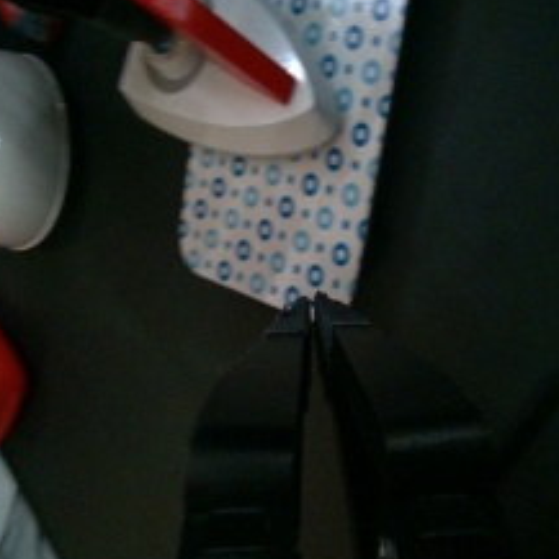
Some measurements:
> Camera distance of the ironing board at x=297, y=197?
It's 22 cm away.
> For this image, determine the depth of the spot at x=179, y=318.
The camera is 30 cm from the spot at x=179, y=318.
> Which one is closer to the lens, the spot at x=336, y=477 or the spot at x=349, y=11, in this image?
Looks like the spot at x=349, y=11.
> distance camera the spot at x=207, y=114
Depth: 21 cm.
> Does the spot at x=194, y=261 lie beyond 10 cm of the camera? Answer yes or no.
Yes
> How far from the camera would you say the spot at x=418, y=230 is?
Around 22 cm.
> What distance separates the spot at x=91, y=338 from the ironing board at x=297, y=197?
That's roughly 22 cm.
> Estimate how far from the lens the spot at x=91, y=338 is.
34 cm.
